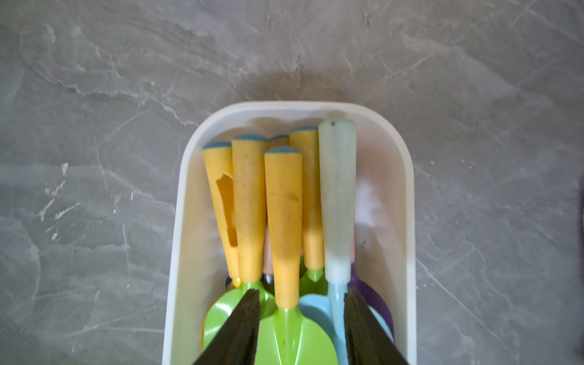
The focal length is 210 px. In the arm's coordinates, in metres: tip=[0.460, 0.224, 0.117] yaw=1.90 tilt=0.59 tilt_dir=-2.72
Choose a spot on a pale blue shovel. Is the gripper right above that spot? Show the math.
Pale blue shovel: pixel (323, 308)
Going straight down, the gripper lands at: (303, 264)
Gap right in the image ≈ 0.014 m
Gap up in the image ≈ -0.027 m
Image right, in the arm's axes = (cos(yaw), sin(yaw)) = (cos(1.90), sin(1.90)) = (-0.323, 0.946)
Image up, in the arm's axes = (-sin(yaw), cos(yaw)) = (-0.946, -0.323)
Move = gap right · image right + gap up · image up = 0.014 · (-0.323, 0.946) + (-0.027) · (-0.946, -0.323) = (0.021, 0.022) m
Goal = tip + move = (0.460, 0.224) + (0.021, 0.022) = (0.481, 0.246) m
Length of the move = √(0.021² + 0.022²) = 0.030 m
Lined up (within 0.02 m)? 0.030 ≥ 0.02, so no
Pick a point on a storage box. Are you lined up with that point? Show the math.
Storage box: pixel (384, 209)
Going straight down, the gripper lands at: (303, 264)
Gap right in the image ≈ 0.064 m
Gap up in the image ≈ 0.040 m
Image right, in the arm's axes = (cos(yaw), sin(yaw)) = (cos(1.90), sin(1.90)) = (-0.323, 0.946)
Image up, in the arm's axes = (-sin(yaw), cos(yaw)) = (-0.946, -0.323)
Move = gap right · image right + gap up · image up = 0.064 · (-0.323, 0.946) + 0.040 · (-0.946, -0.323) = (-0.059, 0.048) m
Goal = tip + move = (0.460, 0.224) + (-0.059, 0.048) = (0.401, 0.272) m
Length of the move = √((-0.059)² + 0.048²) = 0.076 m
Lined up (within 0.02 m)? 0.076 ≥ 0.02, so no
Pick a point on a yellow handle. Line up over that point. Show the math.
Yellow handle: pixel (283, 157)
Going straight down, the gripper lands at: (303, 264)
Gap right in the image ≈ -0.012 m
Gap up in the image ≈ 0.070 m
Image right, in the arm's axes = (cos(yaw), sin(yaw)) = (cos(1.90), sin(1.90)) = (-0.323, 0.946)
Image up, in the arm's axes = (-sin(yaw), cos(yaw)) = (-0.946, -0.323)
Move = gap right · image right + gap up · image up = -0.012 · (-0.323, 0.946) + 0.070 · (-0.946, -0.323) = (-0.062, -0.034) m
Goal = tip + move = (0.460, 0.224) + (-0.062, -0.034) = (0.398, 0.190) m
Length of the move = √((-0.062)² + (-0.034)²) = 0.071 m
Lined up before the move (within 0.02 m)? 0.071 ≥ 0.02, so no
